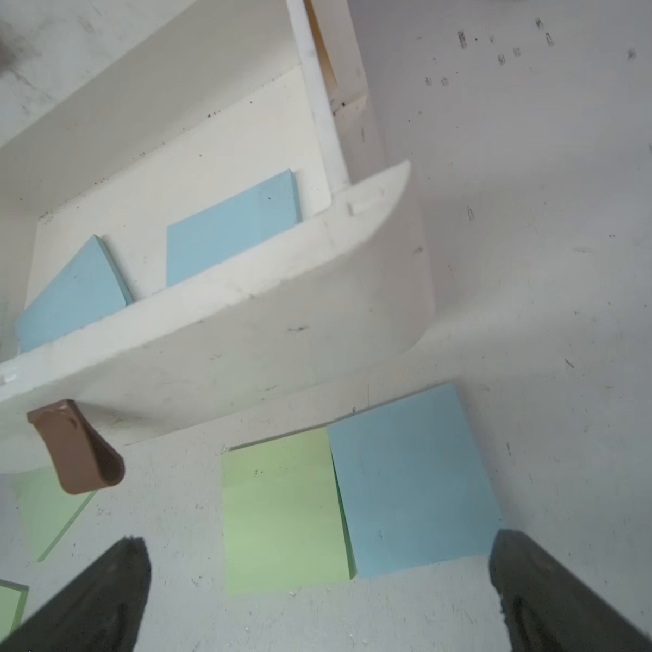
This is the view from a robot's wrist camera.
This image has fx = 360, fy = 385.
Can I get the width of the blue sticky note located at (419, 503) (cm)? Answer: about 7.4 cm
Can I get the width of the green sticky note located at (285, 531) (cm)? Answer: about 7.2 cm
